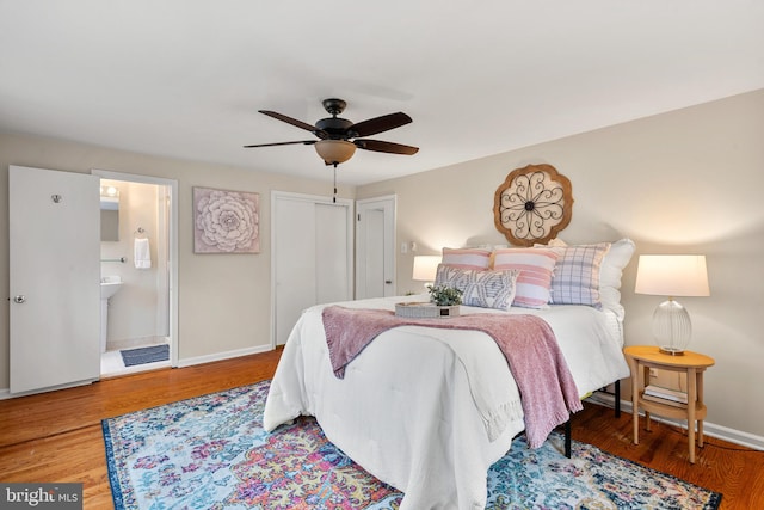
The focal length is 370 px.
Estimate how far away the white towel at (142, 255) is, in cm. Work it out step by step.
Opposite edges: (141, 238), (142, 269)
Real size: about 41.5 cm
Apparent size = sqrt((142 - 141)^2 + (269 - 238)^2) = 31 px
Depth = focal length * real size / apparent size = 370 * 41.5 / 31 = 495.3 cm
